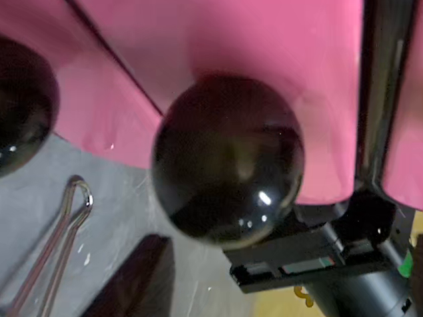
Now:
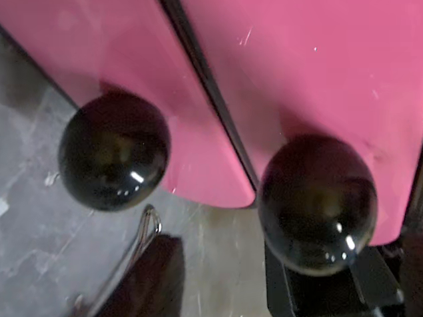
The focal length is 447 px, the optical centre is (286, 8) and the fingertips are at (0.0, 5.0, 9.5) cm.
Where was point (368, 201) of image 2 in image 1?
[291, 154]
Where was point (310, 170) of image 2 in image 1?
[213, 118]
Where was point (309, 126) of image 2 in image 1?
[220, 63]
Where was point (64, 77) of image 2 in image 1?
out of view
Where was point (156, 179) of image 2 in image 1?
[38, 139]
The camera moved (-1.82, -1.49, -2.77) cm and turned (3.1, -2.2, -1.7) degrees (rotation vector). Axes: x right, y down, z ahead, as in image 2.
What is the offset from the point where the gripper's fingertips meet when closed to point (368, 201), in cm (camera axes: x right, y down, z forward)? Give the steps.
In image 1: (291, 154)
Lens distortion: small
Without the rotation = (291, 154) rotated by (-3.1, 2.2, 1.7) degrees = (304, 182)
Disparity in x = 304 - 368 = -64 px
Pixels from centre = 304 - 286 = 18 px
Depth = (focal length × move right - pixels from centre × move ahead) / disparity = (447 × (-1.82) - 18 × (-2.77)) / (-64) = (-813.54 - (-49.86)) / (-64) = -763.68 / (-64) = 11.9 cm
Right of the camera ≈ 2.2 cm
Down from the camera ≈ 4.8 cm
From the fingertips = (right, down, depth) - fingertips = (2.2, 4.8, 11.9) - (0.0, 5.0, 9.5) = (2.2, -0.2, 2.4) cm
Is that point where the fingertips would close? no
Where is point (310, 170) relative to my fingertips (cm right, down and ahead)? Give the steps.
In image 1: (213, 118)
Lens distortion: small
Without the rotation = (213, 118) rotated by (-3.1, 2.2, 1.7) degrees = (226, 141)
Disparity in x = 226 - 310 = -84 px
Pixels from centre = 226 - 286 = -60 px
Depth = (focal length × move right - pixels from centre × move ahead) / disparity = (447 × (-1.82) - (-60) × (-2.77)) / (-84) = (-813.54 - 166.2) / (-84) = -979.74 / (-84) = 11.7 cm
Right of the camera ≈ 0.6 cm
Down from the camera ≈ 4.0 cm
From the fingertips = (right, down, depth) - fingertips = (0.6, 4.0, 11.7) - (0.0, 5.0, 9.5) = (0.6, -1.0, 2.2) cm
Is that point where the fingertips would close? no
